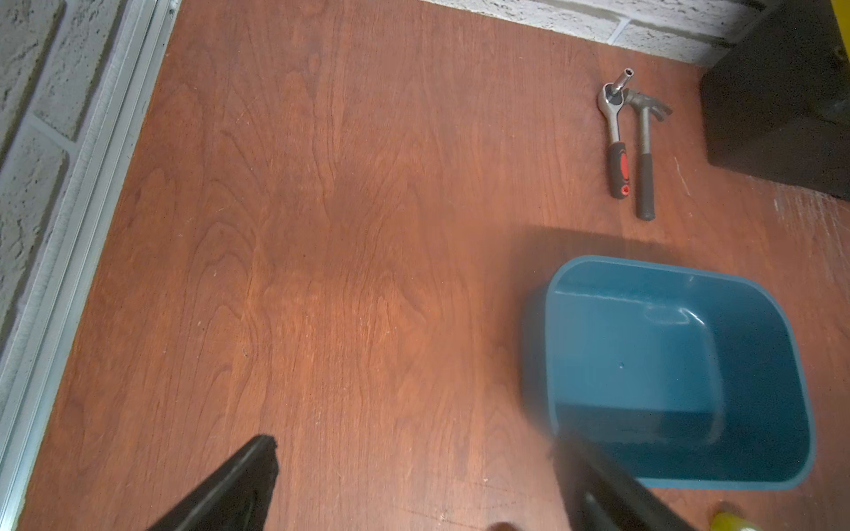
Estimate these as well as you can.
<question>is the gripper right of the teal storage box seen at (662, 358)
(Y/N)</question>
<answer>N</answer>
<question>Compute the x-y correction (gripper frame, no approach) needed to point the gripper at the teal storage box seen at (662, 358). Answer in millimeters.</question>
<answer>right by 258, down by 132</answer>
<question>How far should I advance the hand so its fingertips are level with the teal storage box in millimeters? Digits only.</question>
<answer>180</answer>
